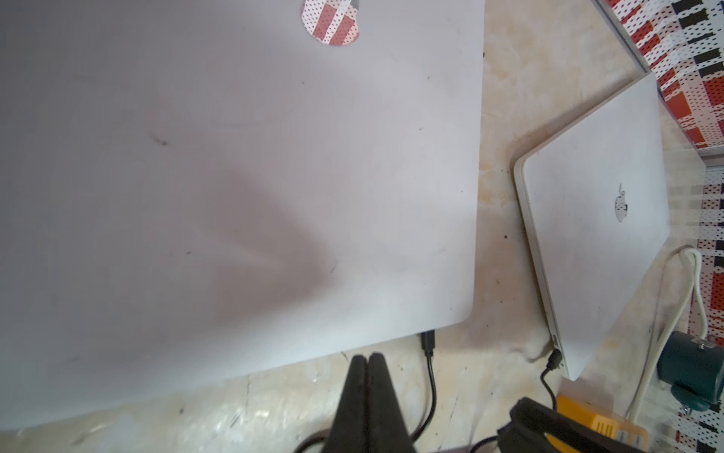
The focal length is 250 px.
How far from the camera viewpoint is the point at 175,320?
0.307 feet

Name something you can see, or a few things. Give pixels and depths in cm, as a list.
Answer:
- table (502, 117): 19.9 cm

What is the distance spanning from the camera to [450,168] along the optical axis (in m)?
0.15

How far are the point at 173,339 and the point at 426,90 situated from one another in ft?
0.53

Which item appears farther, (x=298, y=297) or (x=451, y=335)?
(x=451, y=335)

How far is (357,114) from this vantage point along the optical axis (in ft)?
0.41

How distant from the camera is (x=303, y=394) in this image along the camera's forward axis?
133 mm

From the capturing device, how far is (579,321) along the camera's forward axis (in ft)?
0.80

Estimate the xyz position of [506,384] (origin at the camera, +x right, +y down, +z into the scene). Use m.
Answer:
(0.121, 0.128, 0.216)

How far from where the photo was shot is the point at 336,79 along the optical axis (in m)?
0.12

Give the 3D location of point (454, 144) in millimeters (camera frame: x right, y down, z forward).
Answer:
(55, -46, 156)

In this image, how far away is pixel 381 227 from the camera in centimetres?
13.3

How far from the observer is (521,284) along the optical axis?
0.719 feet

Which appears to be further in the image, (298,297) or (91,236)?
(298,297)

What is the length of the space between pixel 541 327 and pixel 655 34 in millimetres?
418

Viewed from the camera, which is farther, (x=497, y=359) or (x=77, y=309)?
(x=497, y=359)

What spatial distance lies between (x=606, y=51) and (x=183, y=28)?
15.78 inches

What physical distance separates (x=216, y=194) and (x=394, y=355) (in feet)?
0.43
